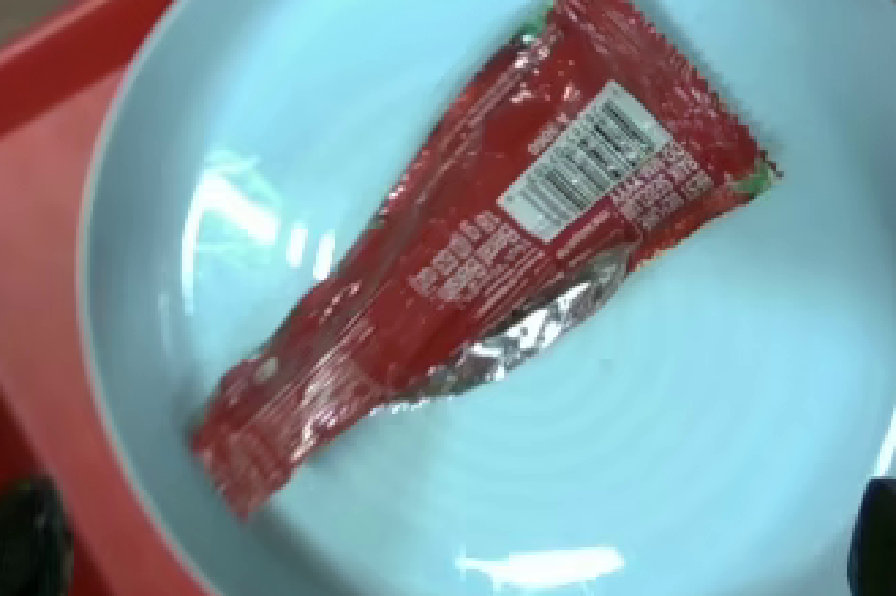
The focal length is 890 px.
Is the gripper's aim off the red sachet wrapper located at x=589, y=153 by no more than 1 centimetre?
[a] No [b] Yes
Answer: a
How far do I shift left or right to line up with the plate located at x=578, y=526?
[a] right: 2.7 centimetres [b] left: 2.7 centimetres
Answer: a
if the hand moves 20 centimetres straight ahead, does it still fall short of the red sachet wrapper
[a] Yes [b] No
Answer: b
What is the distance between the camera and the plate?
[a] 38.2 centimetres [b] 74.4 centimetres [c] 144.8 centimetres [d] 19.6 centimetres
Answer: d
